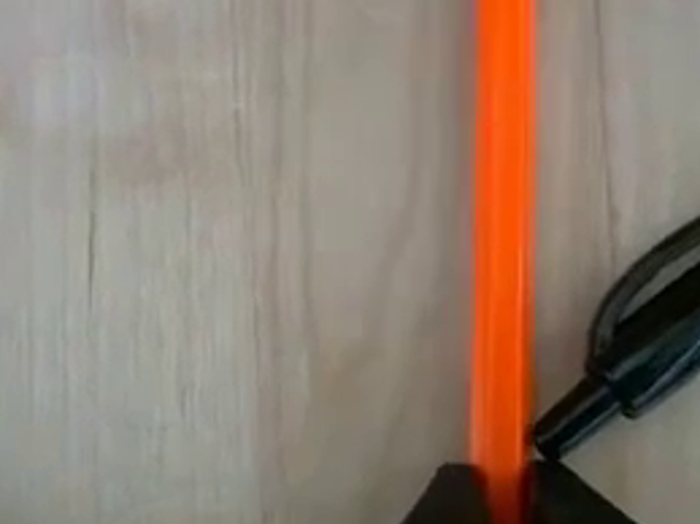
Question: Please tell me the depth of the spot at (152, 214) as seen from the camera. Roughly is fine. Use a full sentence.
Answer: From the viewpoint of this photo, the spot at (152, 214) is 10 centimetres away.

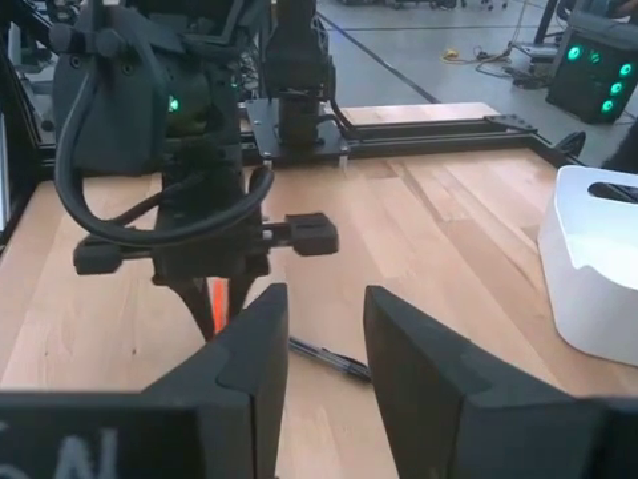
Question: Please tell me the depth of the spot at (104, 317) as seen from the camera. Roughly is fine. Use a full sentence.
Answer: From the viewpoint of this photo, the spot at (104, 317) is 37 centimetres away.

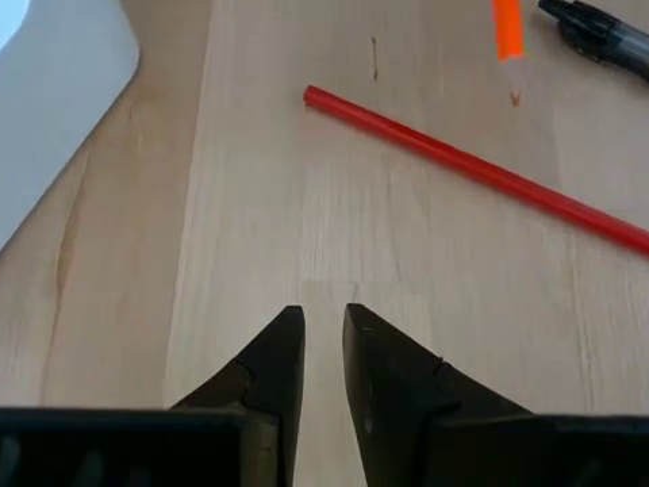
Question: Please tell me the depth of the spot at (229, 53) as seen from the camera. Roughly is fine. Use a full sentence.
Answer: From the viewpoint of this photo, the spot at (229, 53) is 19 centimetres away.

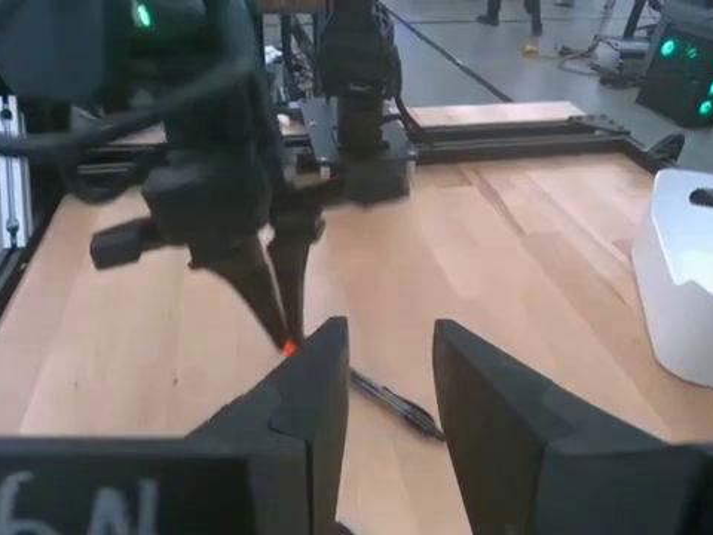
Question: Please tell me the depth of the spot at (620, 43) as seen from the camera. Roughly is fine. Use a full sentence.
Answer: From the viewpoint of this photo, the spot at (620, 43) is 381 centimetres away.

